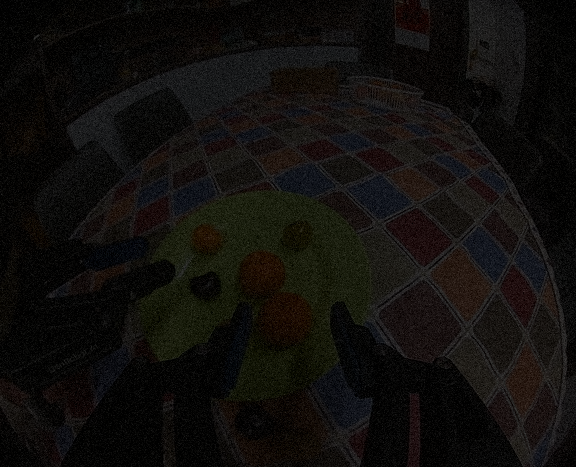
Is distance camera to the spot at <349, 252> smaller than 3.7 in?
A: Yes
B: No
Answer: B
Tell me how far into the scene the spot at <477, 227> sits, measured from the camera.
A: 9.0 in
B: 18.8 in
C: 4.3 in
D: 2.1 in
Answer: A
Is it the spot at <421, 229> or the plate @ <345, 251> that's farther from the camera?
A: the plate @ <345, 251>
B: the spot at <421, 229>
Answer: B
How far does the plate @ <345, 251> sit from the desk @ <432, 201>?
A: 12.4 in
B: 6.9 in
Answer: B
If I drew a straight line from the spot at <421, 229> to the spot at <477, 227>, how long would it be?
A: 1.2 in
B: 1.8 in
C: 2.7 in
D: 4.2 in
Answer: D
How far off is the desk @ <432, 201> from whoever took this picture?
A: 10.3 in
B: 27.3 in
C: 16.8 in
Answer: A
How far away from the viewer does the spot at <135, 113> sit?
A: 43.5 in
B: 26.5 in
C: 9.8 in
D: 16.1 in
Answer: B
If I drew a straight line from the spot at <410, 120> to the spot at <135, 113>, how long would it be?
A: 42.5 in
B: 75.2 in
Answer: A
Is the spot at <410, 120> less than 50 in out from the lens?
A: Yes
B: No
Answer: A
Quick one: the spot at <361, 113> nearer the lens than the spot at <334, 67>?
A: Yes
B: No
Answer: A
